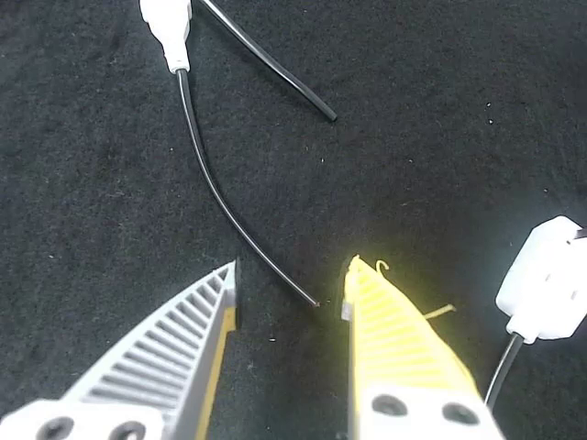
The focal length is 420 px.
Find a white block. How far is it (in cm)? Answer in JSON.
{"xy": [546, 276], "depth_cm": 17.7}
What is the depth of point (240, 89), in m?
0.201
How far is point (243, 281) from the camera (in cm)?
17.2
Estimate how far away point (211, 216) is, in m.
0.178
